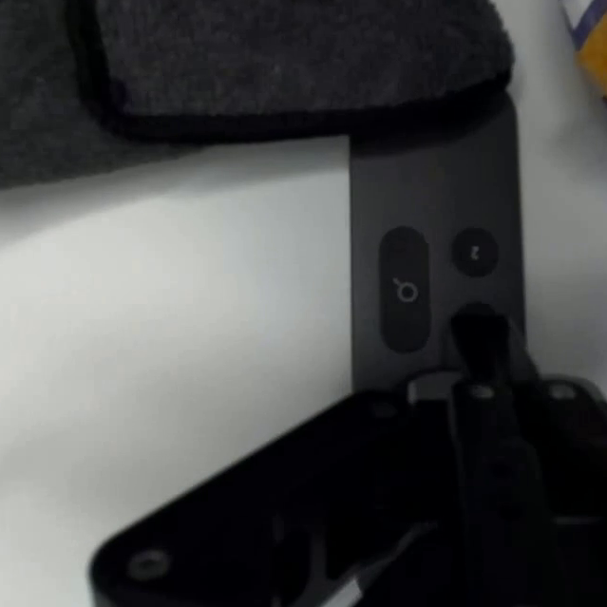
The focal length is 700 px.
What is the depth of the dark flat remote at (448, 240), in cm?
18.8
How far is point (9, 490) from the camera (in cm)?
16.6
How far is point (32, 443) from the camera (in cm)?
16.8
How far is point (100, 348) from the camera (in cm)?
17.2
